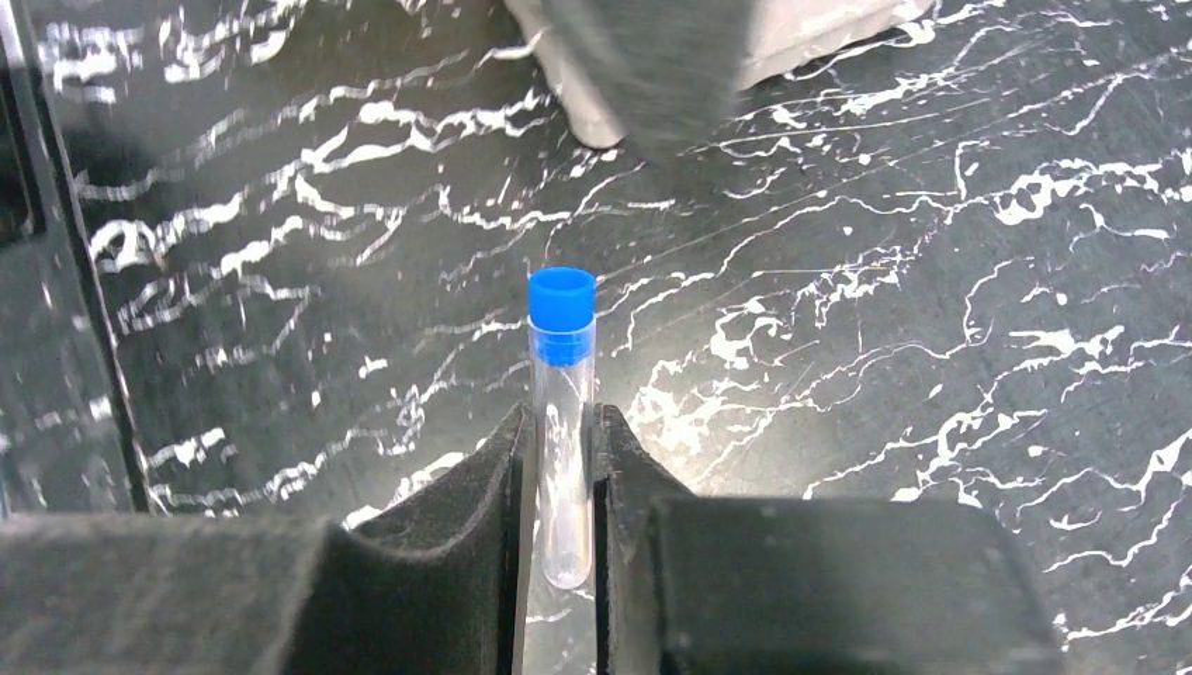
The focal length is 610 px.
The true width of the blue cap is 1.2 centimeters.
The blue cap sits 11.6 centimeters from the camera.
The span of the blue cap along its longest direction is 1.9 centimeters.
